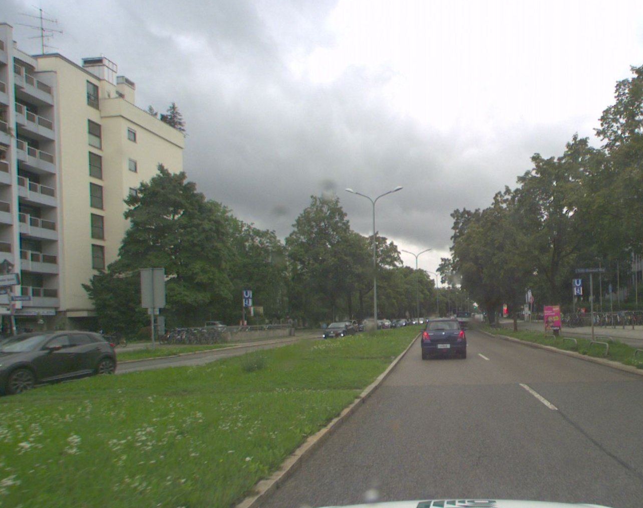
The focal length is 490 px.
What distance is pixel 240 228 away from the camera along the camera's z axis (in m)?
65.0

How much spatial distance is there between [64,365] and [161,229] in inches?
1435

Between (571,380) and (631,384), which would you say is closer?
(631,384)

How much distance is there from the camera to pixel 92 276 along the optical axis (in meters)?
51.5

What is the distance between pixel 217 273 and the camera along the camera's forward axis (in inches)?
1888

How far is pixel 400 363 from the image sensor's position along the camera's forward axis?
16078 mm

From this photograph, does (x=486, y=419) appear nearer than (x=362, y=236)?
Yes

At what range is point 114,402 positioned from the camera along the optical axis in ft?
31.2

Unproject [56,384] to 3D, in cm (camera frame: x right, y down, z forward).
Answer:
(-595, 313, 1321)

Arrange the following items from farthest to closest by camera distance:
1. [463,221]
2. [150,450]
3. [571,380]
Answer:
[463,221] > [571,380] > [150,450]

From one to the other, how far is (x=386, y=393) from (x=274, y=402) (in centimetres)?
285

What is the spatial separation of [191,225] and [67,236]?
10813 millimetres

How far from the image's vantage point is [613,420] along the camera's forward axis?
587 centimetres

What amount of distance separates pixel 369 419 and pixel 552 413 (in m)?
2.81

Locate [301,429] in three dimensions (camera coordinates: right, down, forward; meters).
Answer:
(-0.21, 2.07, 5.89)

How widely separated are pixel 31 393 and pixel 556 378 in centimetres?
1172

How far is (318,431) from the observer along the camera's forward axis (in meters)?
6.13

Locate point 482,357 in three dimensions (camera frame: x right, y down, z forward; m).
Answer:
(5.94, 3.75, 16.97)

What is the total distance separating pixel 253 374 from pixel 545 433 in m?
8.55

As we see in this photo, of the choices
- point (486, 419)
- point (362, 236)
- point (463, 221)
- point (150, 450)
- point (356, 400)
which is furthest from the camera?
point (362, 236)

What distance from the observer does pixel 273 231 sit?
66.4 meters

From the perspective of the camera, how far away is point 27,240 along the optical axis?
4849 centimetres

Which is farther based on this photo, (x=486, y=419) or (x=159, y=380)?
(x=159, y=380)
